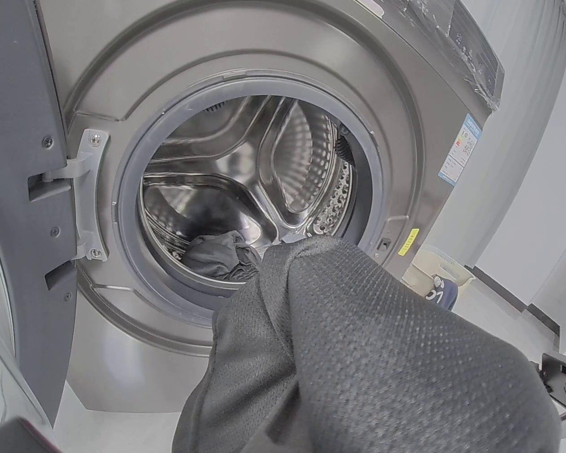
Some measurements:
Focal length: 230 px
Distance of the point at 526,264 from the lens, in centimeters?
~138 cm

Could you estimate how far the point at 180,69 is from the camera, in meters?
~0.17 m

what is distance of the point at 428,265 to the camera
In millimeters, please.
~925 mm

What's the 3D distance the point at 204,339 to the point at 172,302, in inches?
~4 in

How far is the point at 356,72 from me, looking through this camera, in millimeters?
~207 mm

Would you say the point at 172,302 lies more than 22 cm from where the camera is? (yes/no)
yes

